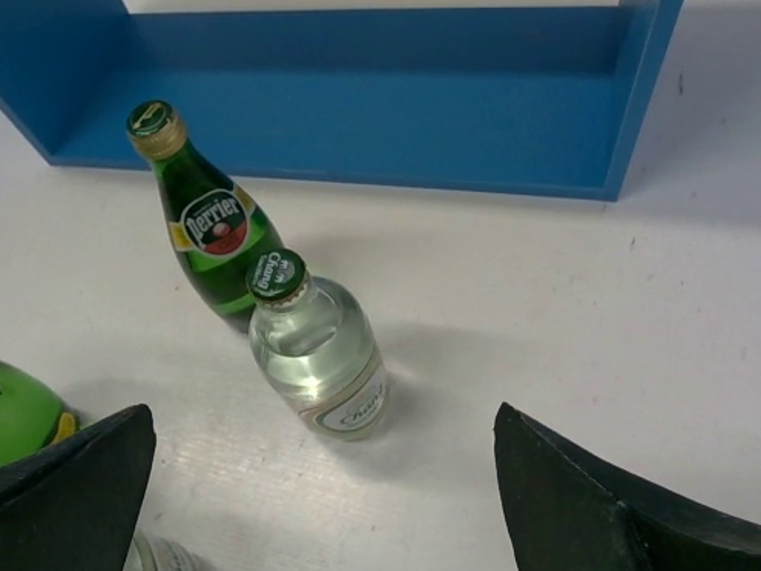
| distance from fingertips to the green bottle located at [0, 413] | 293 mm |
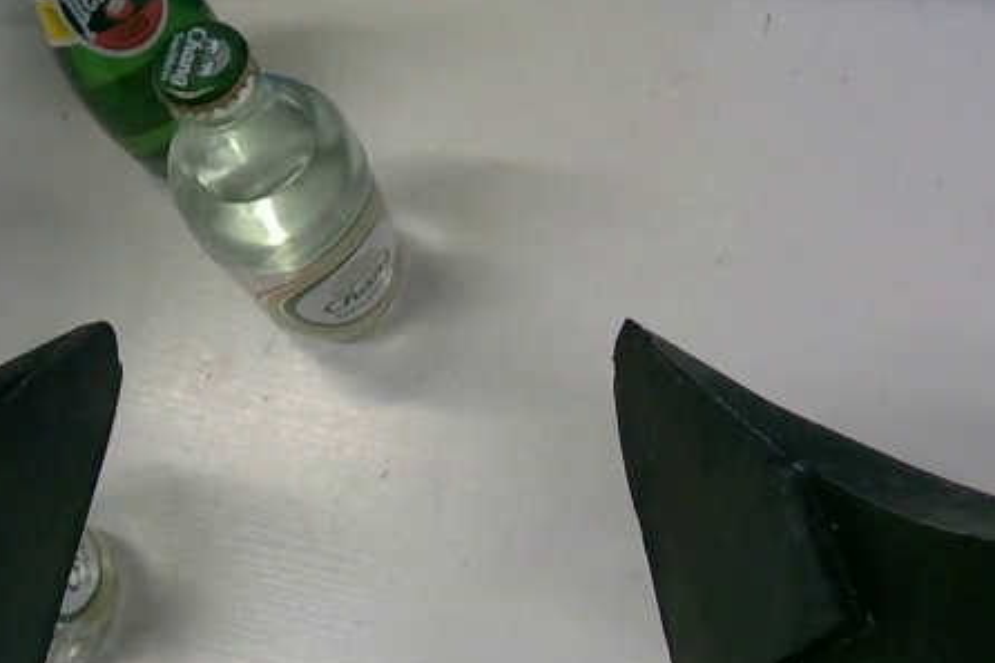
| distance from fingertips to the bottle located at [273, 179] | 122 mm |
